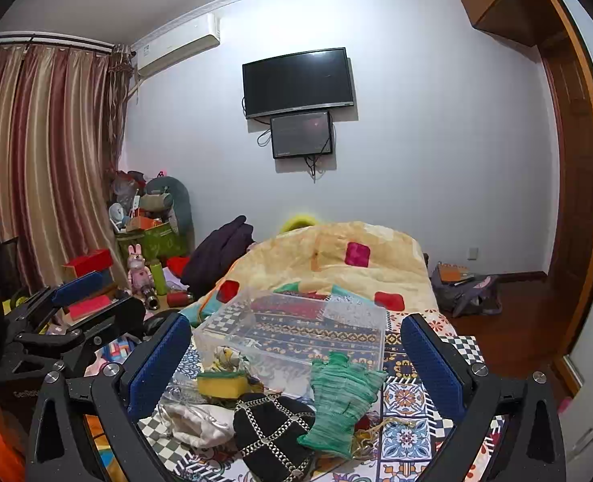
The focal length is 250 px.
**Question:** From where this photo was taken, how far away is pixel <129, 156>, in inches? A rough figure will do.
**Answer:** ~75 in.

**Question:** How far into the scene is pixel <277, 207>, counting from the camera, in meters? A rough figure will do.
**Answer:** ~1.77 m.

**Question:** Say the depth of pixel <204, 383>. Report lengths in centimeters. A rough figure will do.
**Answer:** ~25 cm.

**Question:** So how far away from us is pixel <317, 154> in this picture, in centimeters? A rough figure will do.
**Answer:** ~153 cm.

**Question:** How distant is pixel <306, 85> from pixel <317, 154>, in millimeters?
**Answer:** ~482 mm.

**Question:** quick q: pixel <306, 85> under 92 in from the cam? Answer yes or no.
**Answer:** Yes.

